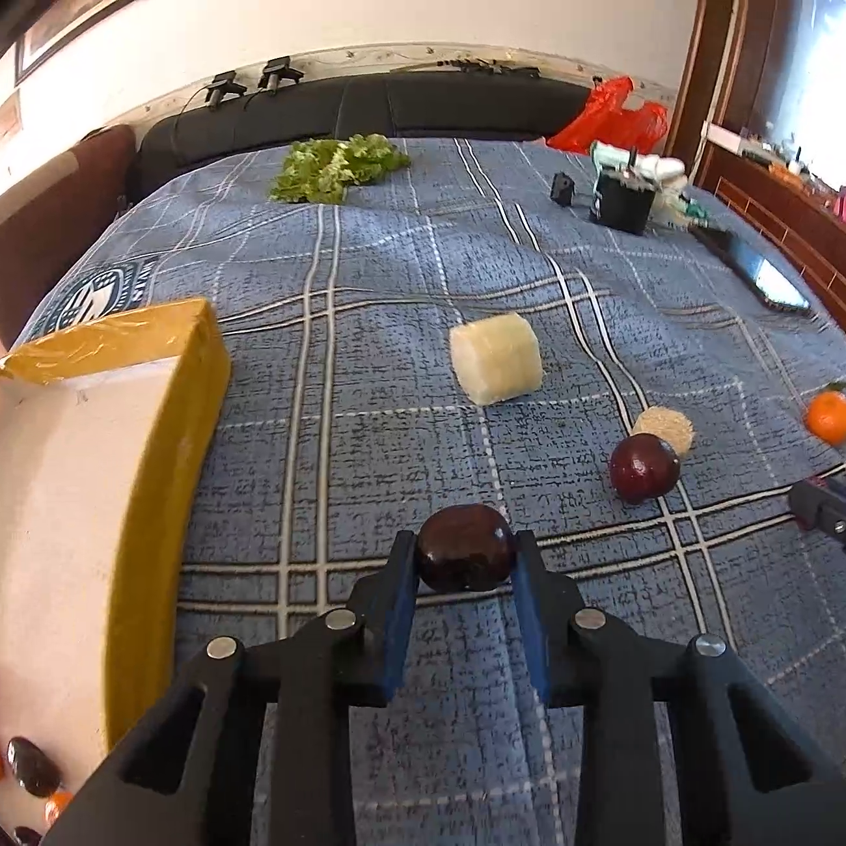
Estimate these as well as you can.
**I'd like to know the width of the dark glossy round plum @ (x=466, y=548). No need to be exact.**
3 centimetres

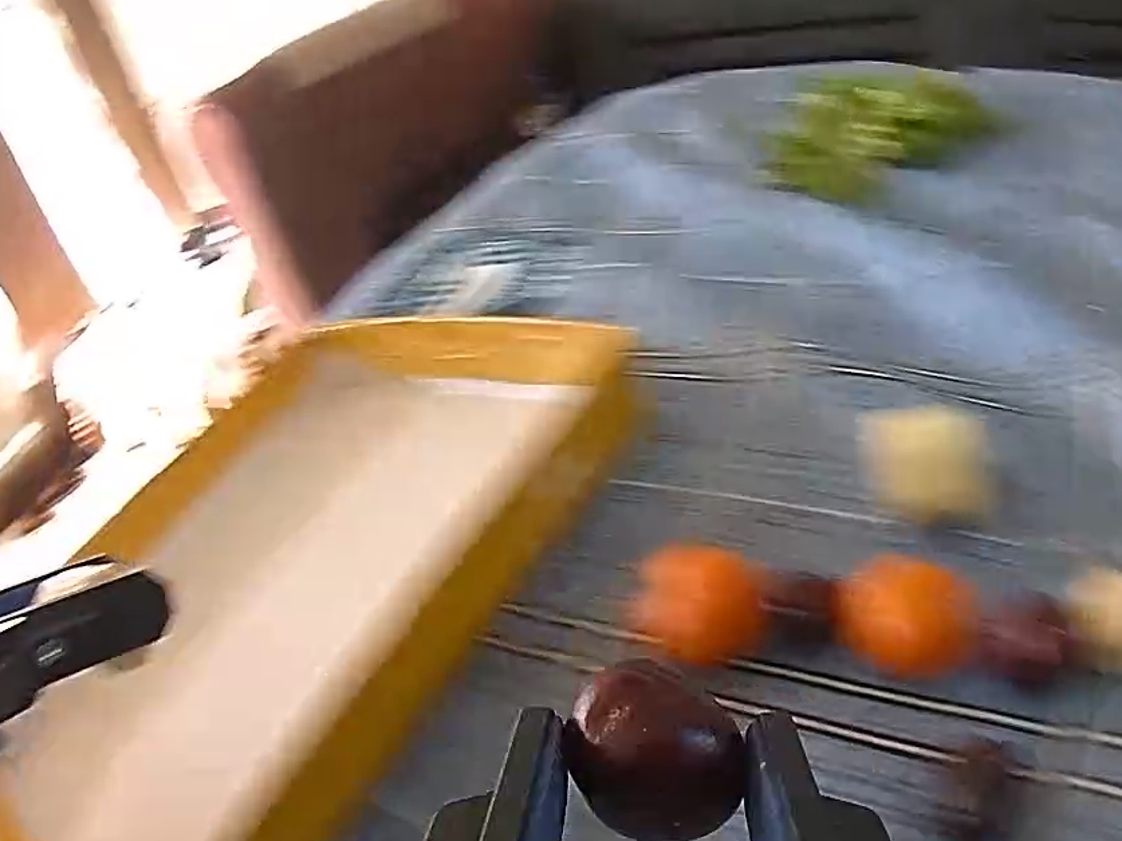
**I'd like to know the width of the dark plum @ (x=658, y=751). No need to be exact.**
3 centimetres

